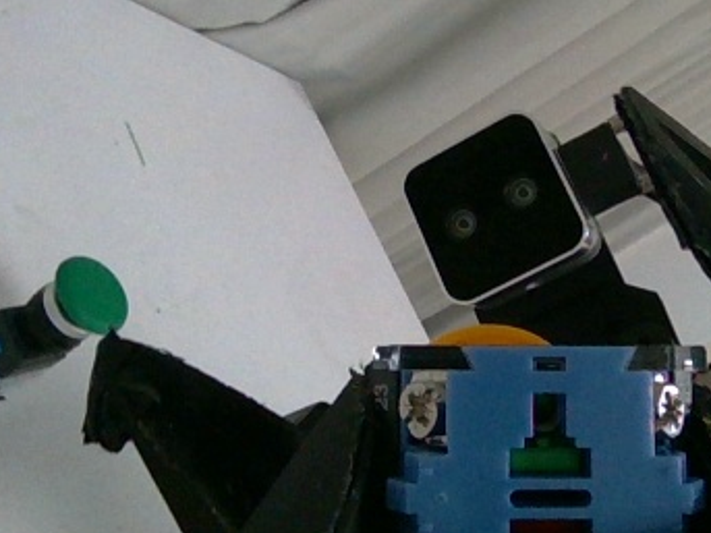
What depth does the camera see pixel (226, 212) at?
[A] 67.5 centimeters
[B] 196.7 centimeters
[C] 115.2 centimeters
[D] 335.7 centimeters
A

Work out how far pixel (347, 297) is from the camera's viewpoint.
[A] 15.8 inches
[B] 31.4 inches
B

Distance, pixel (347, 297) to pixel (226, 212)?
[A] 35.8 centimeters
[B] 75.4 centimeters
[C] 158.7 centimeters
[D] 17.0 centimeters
D

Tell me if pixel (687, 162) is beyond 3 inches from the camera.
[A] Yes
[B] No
A

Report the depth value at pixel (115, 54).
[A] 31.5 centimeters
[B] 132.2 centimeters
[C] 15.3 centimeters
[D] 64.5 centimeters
D

